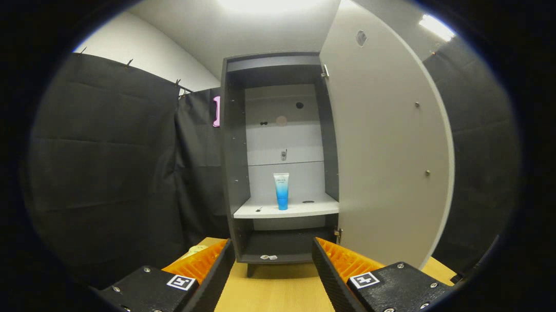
Check if the tall dark grey cabinet at 233,154 is closer to camera than the white shelf at 261,213.
A. Yes B. No
B.
which of the spot at 376,222 and the spot at 211,141 does the camera see from farther away
A. the spot at 376,222 B. the spot at 211,141
B.
Check: the spot at 173,209 nearer than 0.37 m to camera?
A. No B. Yes
A.
Is it the case that the spot at 260,135 lies farther from the camera than the spot at 371,251?
A. No B. Yes
B.
Ranking the spot at 173,126 and the spot at 260,212 by distance from the camera, which comes out farther?
A. the spot at 260,212 B. the spot at 173,126
B.
